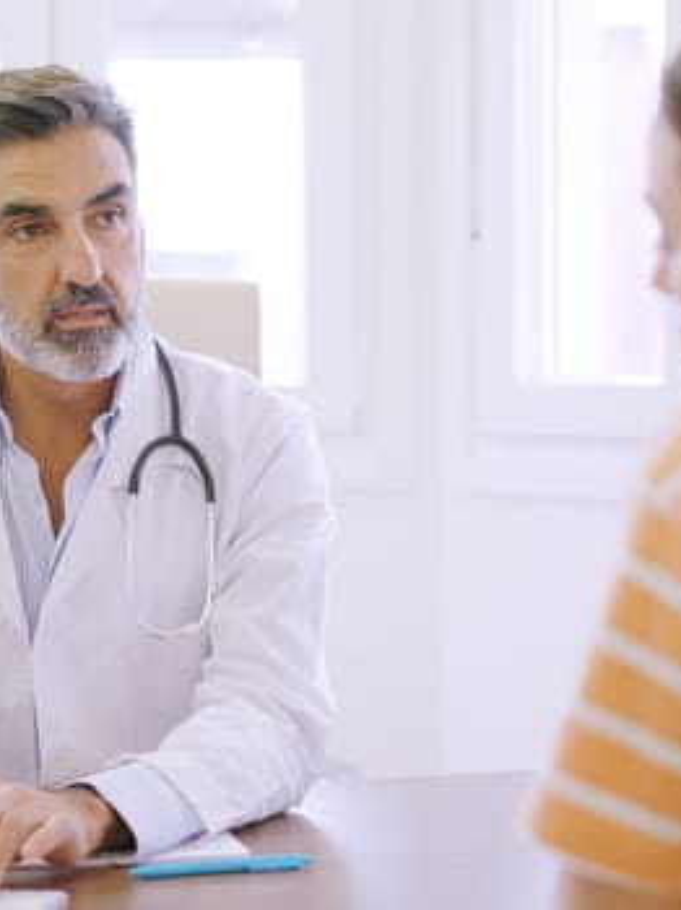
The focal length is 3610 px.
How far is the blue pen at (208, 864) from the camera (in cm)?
265.0
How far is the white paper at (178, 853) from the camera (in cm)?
269.9
